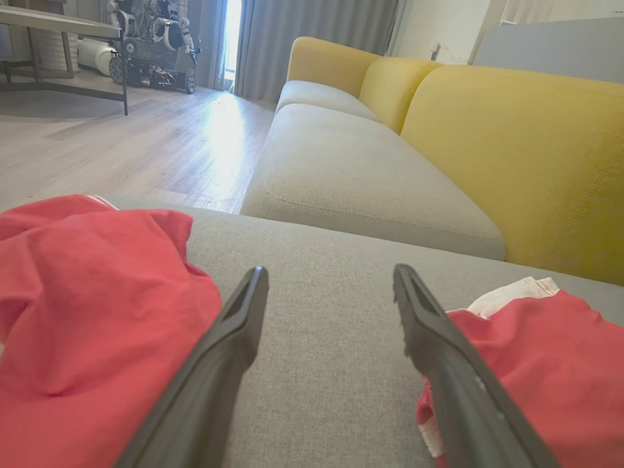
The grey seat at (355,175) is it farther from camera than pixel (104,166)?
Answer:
no
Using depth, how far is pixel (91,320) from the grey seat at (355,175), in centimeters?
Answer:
~58.1 cm
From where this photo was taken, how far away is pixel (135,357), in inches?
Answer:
~6.3 in
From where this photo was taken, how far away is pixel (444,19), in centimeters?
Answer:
~201.1 cm
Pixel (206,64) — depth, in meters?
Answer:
~3.303 m
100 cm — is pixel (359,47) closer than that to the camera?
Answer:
no
